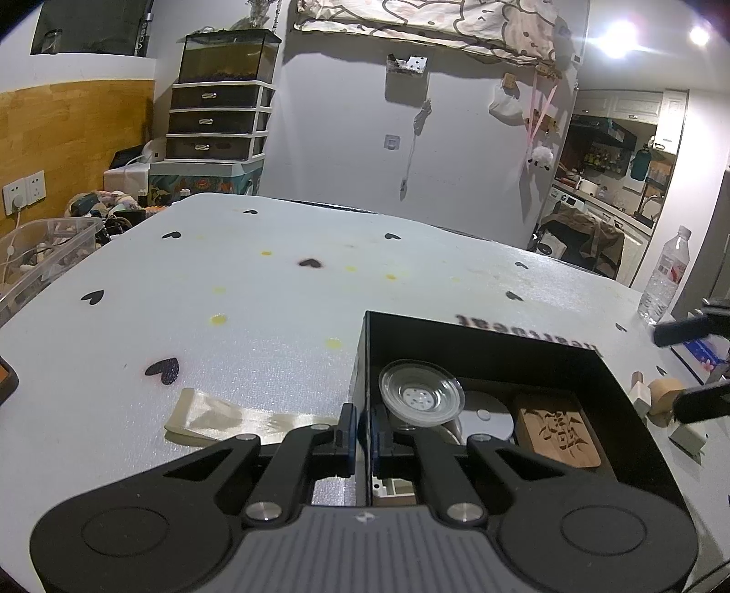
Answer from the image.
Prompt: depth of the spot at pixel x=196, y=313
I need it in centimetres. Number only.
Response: 29.0

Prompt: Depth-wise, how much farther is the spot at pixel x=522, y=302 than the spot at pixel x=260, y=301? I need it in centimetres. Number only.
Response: 12.6

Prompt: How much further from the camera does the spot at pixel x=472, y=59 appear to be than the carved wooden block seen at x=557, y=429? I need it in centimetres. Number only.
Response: 66.6

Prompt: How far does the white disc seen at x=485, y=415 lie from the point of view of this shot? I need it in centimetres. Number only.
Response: 22.7

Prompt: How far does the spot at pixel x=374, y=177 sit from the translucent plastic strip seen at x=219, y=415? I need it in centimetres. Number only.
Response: 118.5

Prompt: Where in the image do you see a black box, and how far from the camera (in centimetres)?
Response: x=493, y=339, 22.8 cm

